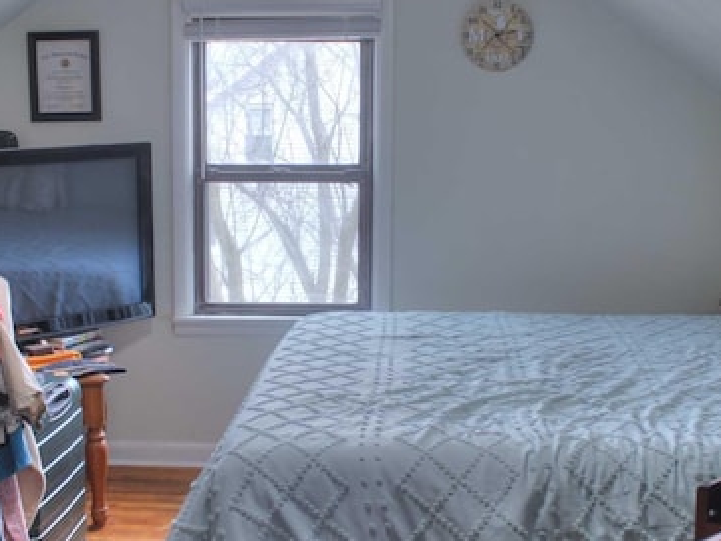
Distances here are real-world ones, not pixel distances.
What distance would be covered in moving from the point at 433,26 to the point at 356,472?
7.87 feet

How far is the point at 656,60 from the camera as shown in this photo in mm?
4163

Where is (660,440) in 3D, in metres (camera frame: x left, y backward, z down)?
(-0.62, -2.30, 0.35)

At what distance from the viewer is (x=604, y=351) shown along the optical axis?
3232 mm

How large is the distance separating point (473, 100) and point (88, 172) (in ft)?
4.86

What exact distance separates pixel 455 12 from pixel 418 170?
2.00 ft

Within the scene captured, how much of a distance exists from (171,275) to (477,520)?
2.40 meters

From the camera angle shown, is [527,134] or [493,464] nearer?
[493,464]

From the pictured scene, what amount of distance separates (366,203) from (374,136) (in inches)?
10.7

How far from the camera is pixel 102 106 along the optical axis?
4230 millimetres

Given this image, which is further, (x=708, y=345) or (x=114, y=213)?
(x=114, y=213)

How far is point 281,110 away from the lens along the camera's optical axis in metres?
4.33

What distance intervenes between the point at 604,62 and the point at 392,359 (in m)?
1.75

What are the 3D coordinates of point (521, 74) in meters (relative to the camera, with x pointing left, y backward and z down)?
(-0.61, -4.19, -0.75)

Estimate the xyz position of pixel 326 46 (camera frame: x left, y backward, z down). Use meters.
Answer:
(0.13, -4.29, -0.88)

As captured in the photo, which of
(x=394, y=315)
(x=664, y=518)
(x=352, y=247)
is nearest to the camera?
(x=664, y=518)

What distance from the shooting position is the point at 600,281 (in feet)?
14.1

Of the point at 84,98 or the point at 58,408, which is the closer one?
the point at 58,408

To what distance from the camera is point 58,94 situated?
421cm

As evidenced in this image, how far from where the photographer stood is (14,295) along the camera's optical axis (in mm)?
3590

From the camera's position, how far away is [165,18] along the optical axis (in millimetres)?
4180

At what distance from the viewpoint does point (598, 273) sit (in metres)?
4.29

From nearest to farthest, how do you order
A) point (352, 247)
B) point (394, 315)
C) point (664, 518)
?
point (664, 518), point (394, 315), point (352, 247)
